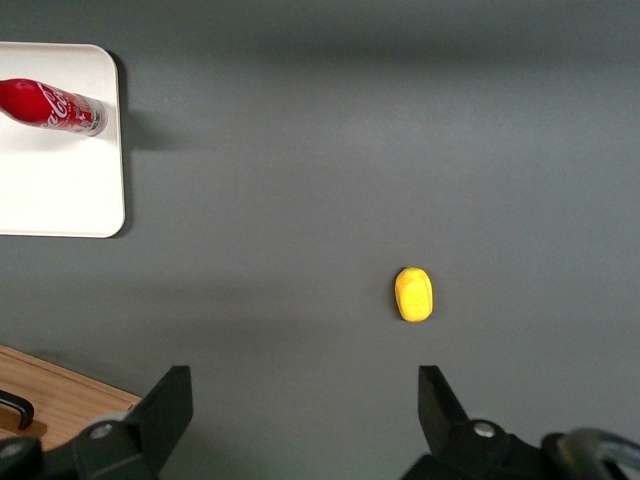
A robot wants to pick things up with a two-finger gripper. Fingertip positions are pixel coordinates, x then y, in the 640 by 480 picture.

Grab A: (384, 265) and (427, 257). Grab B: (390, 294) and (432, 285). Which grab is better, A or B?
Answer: B

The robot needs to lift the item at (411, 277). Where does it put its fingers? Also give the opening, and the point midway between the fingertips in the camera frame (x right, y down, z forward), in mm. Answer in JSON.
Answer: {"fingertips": [[387, 294], [434, 290]], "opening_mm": 69, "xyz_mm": [126, 76, 563]}

